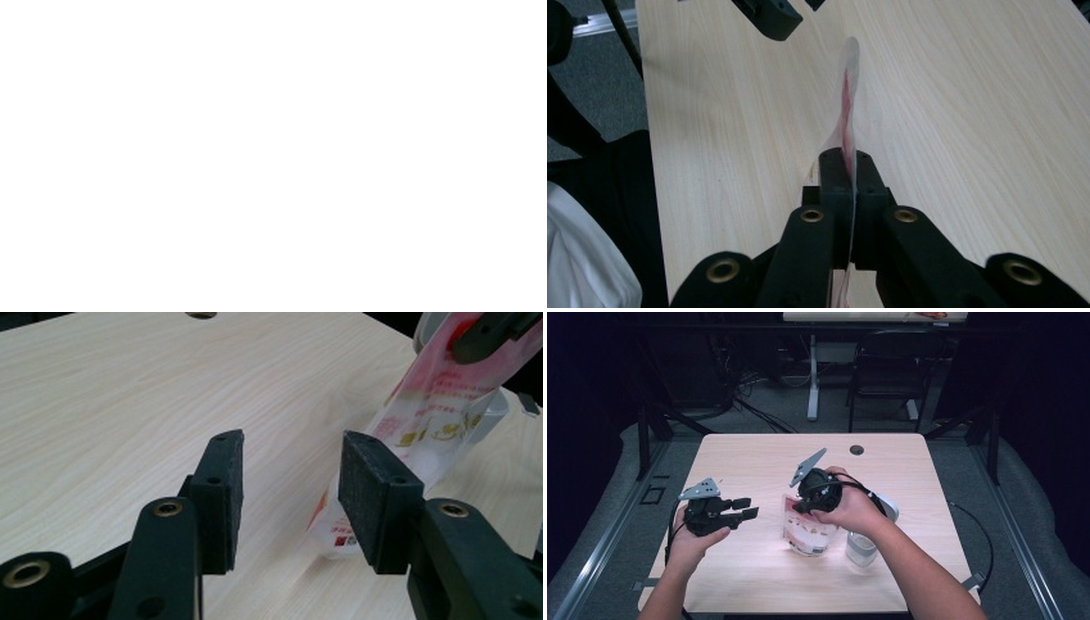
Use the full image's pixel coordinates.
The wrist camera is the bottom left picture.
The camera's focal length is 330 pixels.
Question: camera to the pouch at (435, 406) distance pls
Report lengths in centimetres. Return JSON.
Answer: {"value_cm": 16.1}

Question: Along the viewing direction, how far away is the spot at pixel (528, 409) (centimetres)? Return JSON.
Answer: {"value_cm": 48.0}

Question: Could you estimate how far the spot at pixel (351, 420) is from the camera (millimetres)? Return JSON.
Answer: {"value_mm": 396}

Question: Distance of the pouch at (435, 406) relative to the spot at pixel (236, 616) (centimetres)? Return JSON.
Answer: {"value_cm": 19.1}

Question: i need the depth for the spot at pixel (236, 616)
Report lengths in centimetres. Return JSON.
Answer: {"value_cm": 23.9}

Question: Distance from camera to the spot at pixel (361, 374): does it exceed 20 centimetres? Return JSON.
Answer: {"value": true}

